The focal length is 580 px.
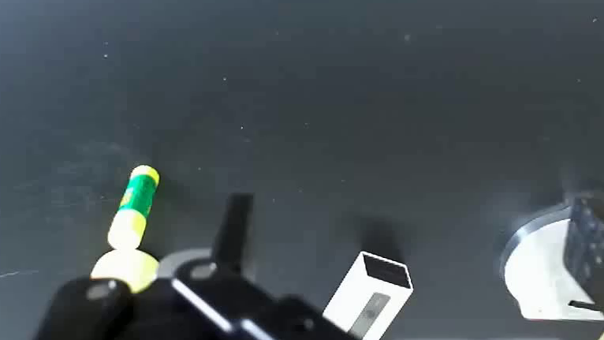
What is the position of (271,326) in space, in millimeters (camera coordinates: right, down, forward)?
(-5, 25, 92)

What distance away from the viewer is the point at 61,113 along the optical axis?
0.615 m

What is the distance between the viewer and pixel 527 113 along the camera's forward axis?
64.8 cm

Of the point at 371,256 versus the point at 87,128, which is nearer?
the point at 87,128

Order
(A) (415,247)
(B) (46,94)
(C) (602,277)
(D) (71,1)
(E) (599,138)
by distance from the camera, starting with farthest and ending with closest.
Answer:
(A) (415,247) > (E) (599,138) > (B) (46,94) > (D) (71,1) > (C) (602,277)

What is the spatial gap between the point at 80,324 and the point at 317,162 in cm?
57.2

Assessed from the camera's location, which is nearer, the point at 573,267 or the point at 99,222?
the point at 573,267

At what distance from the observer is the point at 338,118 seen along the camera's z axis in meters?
0.636

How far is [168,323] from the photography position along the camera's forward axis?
112 mm

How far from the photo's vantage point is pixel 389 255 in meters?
0.752

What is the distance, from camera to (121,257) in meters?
0.686

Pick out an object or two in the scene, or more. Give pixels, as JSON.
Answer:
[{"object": "mug", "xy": [124, 268]}]

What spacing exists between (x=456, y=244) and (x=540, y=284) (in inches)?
5.26

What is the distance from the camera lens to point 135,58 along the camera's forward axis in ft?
1.923

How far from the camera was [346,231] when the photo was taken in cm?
72.5

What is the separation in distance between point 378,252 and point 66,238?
0.386m

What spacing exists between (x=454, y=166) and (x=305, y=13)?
0.848 ft

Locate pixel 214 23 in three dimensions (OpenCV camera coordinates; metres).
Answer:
(-0.087, -0.146, 0.571)
